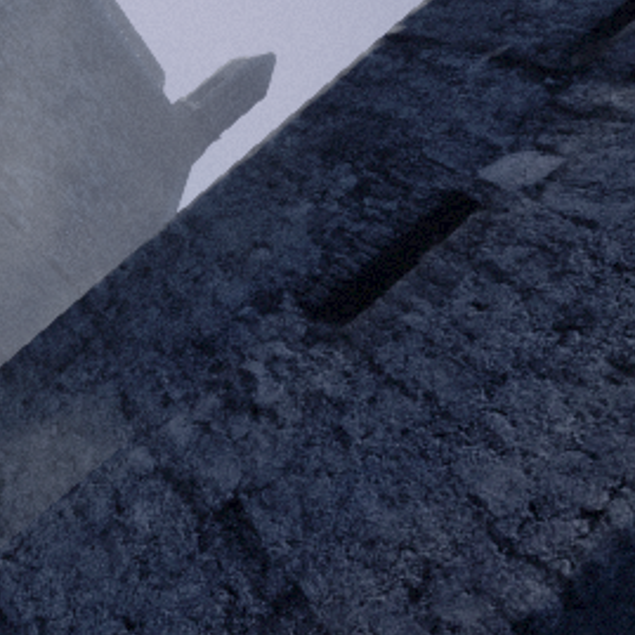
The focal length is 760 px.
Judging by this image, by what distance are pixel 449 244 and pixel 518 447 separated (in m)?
1.12

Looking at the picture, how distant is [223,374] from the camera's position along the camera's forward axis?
134 inches

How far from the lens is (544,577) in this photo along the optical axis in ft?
6.76

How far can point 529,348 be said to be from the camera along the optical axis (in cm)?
267

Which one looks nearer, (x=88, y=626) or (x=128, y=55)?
(x=88, y=626)

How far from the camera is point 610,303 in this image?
104 inches

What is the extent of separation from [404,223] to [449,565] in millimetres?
1742

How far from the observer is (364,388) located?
2.92m

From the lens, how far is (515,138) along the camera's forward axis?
140 inches

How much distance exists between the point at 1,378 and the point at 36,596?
1708 millimetres

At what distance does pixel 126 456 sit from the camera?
3338 mm

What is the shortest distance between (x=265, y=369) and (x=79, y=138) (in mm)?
22028

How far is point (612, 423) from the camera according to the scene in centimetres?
231

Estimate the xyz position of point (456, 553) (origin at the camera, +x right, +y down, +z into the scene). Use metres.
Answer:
(0.43, 0.74, 2.24)

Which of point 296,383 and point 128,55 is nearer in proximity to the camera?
point 296,383

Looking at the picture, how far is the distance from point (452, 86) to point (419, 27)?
0.80 metres

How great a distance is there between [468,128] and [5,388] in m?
2.83

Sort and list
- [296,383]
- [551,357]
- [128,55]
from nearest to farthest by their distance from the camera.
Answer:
1. [551,357]
2. [296,383]
3. [128,55]

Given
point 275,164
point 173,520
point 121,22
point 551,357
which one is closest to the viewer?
point 551,357

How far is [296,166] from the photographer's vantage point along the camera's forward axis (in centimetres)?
435

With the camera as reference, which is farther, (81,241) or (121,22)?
(121,22)

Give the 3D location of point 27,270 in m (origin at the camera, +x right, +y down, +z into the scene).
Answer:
(-7.99, -1.14, 21.34)

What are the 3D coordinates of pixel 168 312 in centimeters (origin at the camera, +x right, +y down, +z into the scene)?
(-77, 0, 397)
